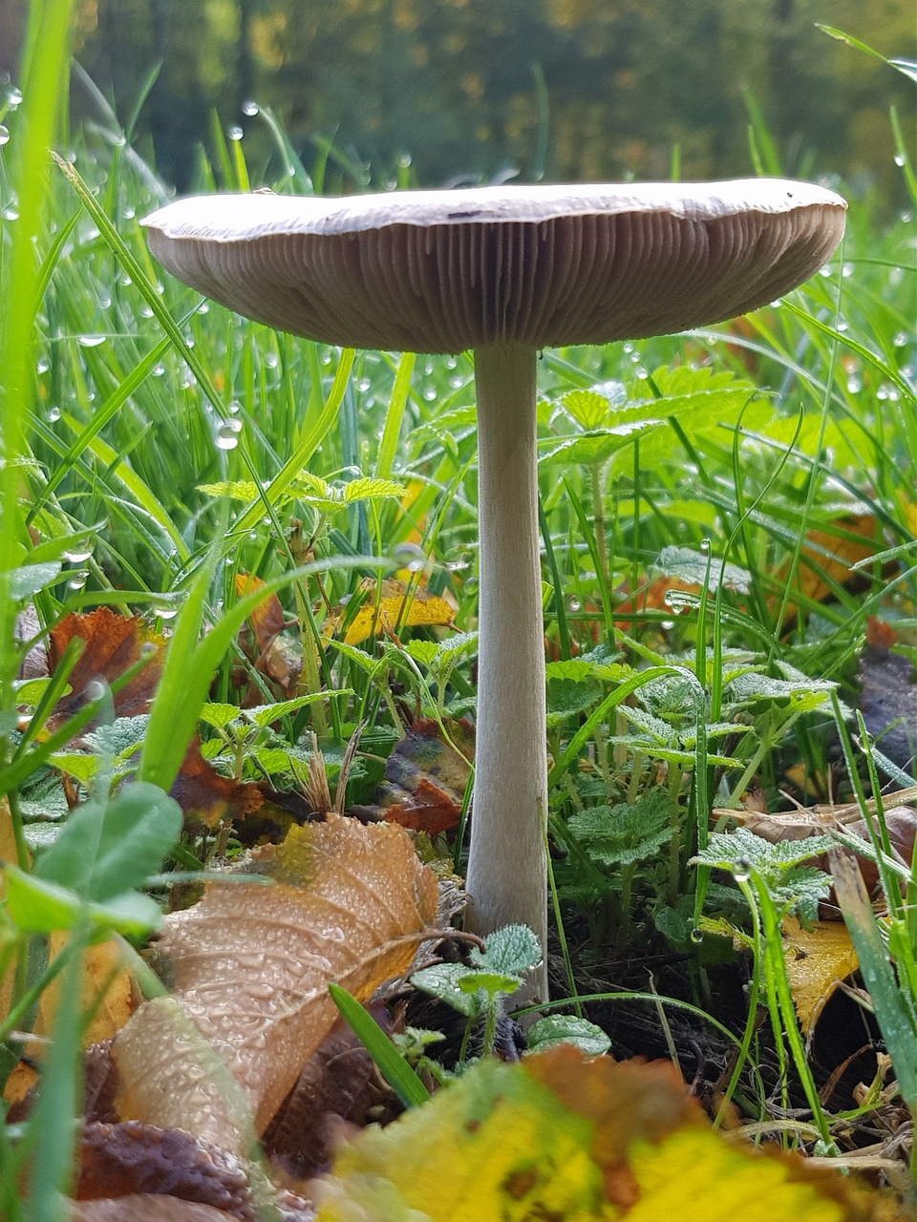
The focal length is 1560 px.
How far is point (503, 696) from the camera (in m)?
0.281
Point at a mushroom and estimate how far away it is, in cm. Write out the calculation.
Pixel: (505, 319)
Opposite edges: (499, 191), (536, 998)
Size in pixels = sqrt((536 - 499)^2 + (998 - 191)^2) = 808 px
True size ≈ 13.3 cm
Depth = focal length * true size / size in pixels = 1560 * 13.3 / 808 = 25.7 cm
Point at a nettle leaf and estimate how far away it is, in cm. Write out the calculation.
Pixel: (774, 867)
Opposite edges: (710, 841), (830, 889)
Size in pixels = sqrt((830 - 710)^2 + (889 - 841)^2) = 129 px
True size ≈ 2.0 cm
Depth = focal length * true size / size in pixels = 1560 * 2.0 / 129 = 24.2 cm
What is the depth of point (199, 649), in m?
0.197
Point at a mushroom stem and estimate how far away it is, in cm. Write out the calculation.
Pixel: (511, 662)
Opposite edges: (506, 344), (516, 999)
Size in pixels = sqrt((516 - 506)^2 + (999 - 344)^2) = 655 px
True size ≈ 11.9 cm
Depth = focal length * true size / size in pixels = 1560 * 11.9 / 655 = 28.3 cm
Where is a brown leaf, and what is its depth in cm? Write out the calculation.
Pixel: (287, 955)
Opposite edges: (132, 1106), (406, 834)
Size in pixels = sqrt((406 - 132)^2 + (1106 - 834)^2) = 386 px
True size ≈ 5.9 cm
Depth = focal length * true size / size in pixels = 1560 * 5.9 / 386 = 23.8 cm
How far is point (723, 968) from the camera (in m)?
0.286
